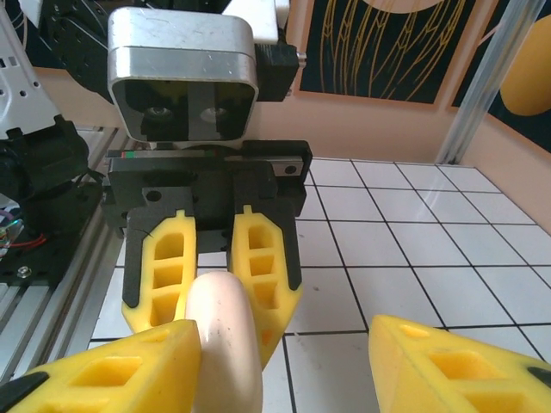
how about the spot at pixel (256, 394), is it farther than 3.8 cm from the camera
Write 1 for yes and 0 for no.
1

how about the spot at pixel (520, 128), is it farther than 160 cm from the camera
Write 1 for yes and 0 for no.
0

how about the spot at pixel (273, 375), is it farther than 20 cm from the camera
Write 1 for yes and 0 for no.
1

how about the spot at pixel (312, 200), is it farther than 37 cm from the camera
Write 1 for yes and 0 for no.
1

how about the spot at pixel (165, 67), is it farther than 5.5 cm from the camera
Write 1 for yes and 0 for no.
1

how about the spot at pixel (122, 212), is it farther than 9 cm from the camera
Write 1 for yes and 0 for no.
1

